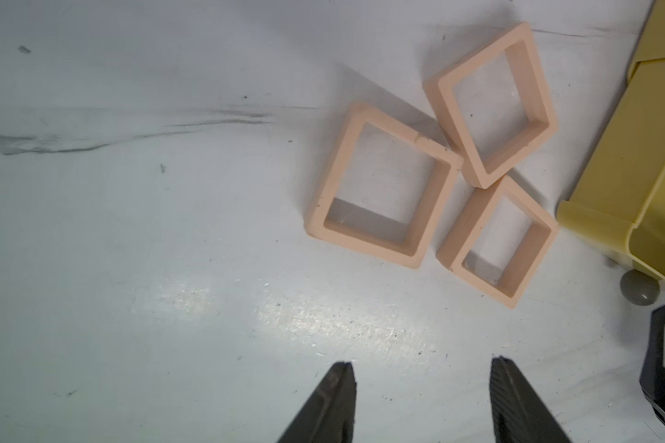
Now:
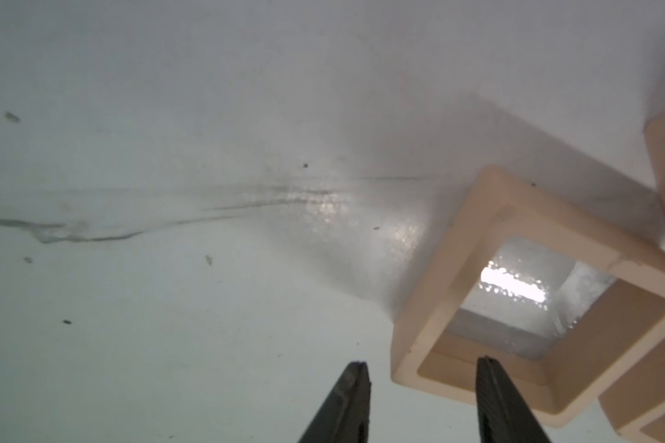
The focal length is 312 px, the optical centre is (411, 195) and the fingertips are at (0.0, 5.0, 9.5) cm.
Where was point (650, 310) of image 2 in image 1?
[443, 175]
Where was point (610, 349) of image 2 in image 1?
[430, 205]
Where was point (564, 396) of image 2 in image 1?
[414, 243]
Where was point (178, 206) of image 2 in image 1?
[146, 123]
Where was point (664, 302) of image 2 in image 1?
[446, 165]
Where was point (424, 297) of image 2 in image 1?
[323, 179]
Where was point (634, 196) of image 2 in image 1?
[428, 122]
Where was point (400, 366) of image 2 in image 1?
[311, 219]
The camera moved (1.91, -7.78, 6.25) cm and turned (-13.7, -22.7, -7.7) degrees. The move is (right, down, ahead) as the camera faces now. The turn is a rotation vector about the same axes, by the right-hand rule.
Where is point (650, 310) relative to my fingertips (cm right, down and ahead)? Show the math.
In image 1: (443, 175)
Lens distortion: small
Without the rotation = (443, 175) rotated by (13.7, 22.7, 7.7) degrees = (595, 103)
Shift in y = 103 - 310 = -207 px
Pixels from centre = 103 - 195 = -92 px
Depth = (focal length * move down - pixels from centre * move ahead) / shift = (312 * (-7.78) - (-92) * 6.25) / (-207) = (-2427.36 - (-575)) / (-207) = -1852.36 / (-207) = 8.9 cm
Right of the camera: about 6.8 cm
Down from the camera: about 3.1 cm
Offset = (right, down, depth) - fingertips = (6.8, 3.1, 8.9) - (0.0, 5.0, 9.5) = (6.8, -1.9, -0.6) cm
Between the fingers? no
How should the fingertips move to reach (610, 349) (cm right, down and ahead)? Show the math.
In image 1: (430, 205)
Lens distortion: small
Without the rotation = (430, 205) rotated by (13.7, 22.7, 7.7) degrees = (570, 138)
Shift in y = 138 - 349 = -211 px
Pixels from centre = 138 - 195 = -57 px
Depth = (focal length * move down - pixels from centre * move ahead) / shift = (312 * (-7.78) - (-57) * 6.25) / (-211) = (-2427.36 - (-356.25)) / (-211) = -2071.11 / (-211) = 9.8 cm
Right of the camera: about 6.2 cm
Down from the camera: about 4.5 cm
Offset = (right, down, depth) - fingertips = (6.2, 4.5, 9.8) - (0.0, 5.0, 9.5) = (6.2, -0.5, 0.3) cm
Between the fingers? no
